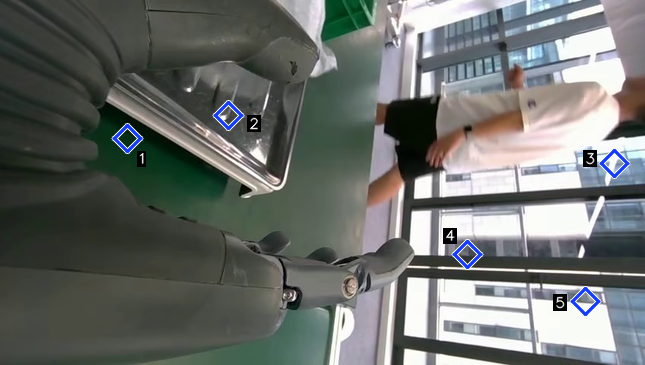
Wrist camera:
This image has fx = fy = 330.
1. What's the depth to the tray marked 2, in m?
roughly 0.29 m
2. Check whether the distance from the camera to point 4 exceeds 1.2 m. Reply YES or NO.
YES
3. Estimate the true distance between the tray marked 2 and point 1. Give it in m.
roughly 0.09 m
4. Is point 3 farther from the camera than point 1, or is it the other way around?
point 3
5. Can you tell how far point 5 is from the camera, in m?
roughly 2.24 m
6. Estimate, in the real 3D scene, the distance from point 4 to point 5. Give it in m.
roughly 0.82 m
